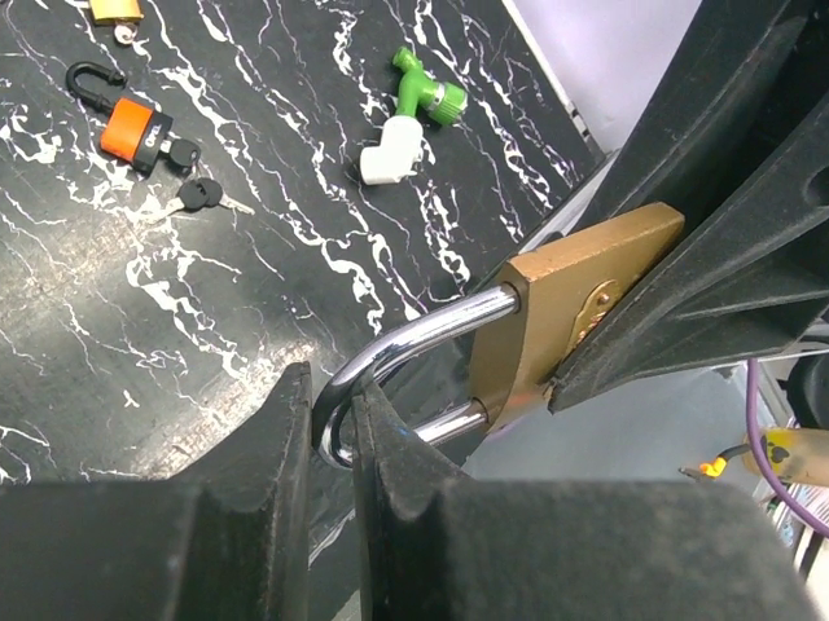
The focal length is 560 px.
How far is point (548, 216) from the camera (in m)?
0.652
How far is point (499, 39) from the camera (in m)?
0.646
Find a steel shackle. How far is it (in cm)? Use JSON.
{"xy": [485, 307], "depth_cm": 13.1}
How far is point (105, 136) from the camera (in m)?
0.421
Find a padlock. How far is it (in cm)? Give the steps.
Pixel: (137, 128)
Endpoints: (67, 71), (160, 154)
Span in pixels = √((160 − 67)² + (154 − 71)²) = 125 px
Real span ≈ 9.4 cm
Depth = focal length × real span / span in pixels = 560 × 9.4 / 125 = 42.1 cm
